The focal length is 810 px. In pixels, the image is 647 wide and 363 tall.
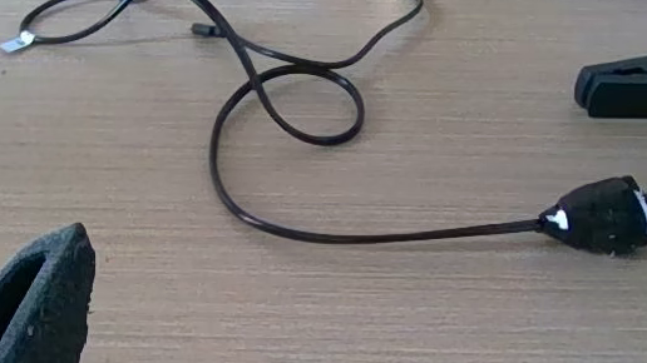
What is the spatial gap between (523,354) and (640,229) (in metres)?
0.071

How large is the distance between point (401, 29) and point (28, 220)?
224mm

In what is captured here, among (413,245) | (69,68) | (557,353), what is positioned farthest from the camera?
(69,68)

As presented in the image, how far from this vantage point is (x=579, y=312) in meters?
0.302

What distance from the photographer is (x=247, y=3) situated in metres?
0.478

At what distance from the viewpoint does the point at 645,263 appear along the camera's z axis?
1.055 feet

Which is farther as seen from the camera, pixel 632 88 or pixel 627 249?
pixel 632 88

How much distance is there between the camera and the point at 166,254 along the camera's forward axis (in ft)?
1.075

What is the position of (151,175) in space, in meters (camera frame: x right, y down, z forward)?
(-0.077, -0.002, 0.365)

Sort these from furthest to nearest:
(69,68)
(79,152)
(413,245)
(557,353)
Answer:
(69,68) → (79,152) → (413,245) → (557,353)

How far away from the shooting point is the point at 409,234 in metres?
0.329

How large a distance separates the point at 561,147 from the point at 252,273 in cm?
15.9

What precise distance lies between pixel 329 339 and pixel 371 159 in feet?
0.345

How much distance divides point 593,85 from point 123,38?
246 millimetres

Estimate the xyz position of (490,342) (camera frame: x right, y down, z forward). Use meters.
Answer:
(0.061, 0.059, 0.291)

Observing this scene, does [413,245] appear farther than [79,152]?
No

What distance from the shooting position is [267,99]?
15.45 inches

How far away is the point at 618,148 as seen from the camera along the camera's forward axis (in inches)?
14.78

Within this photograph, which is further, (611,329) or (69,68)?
(69,68)

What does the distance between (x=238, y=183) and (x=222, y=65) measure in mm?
94

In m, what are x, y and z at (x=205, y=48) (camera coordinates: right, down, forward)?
(-0.063, -0.070, 0.444)

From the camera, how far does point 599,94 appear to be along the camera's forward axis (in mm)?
384

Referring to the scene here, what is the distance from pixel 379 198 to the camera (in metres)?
0.352
